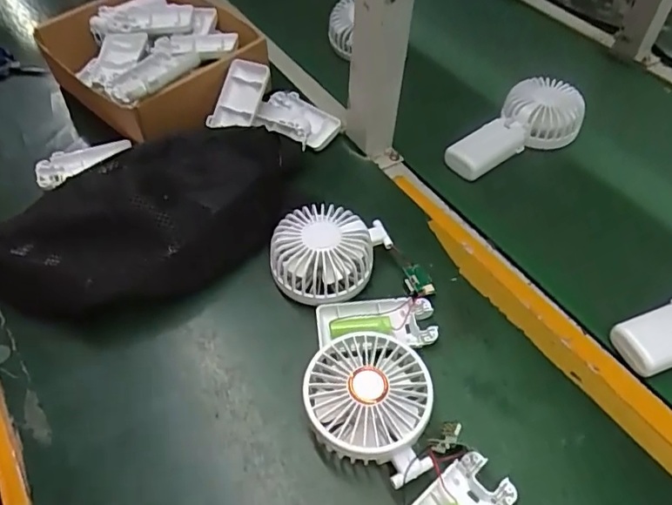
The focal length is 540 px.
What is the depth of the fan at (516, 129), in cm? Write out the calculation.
Endpoints: (444, 151), (584, 99)
Actual size ≈ 16.6 cm
Size in the image = √((584 − 444)² + (151 − 99)²) = 149 px
Depth = focal length × actual size / size in the image = 540 × 16.6 / 149 = 60.2 cm
